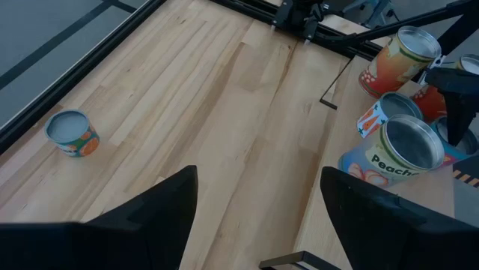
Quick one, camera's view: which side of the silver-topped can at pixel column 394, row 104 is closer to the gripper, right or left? Left.
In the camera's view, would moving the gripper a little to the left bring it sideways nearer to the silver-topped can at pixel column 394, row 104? No.
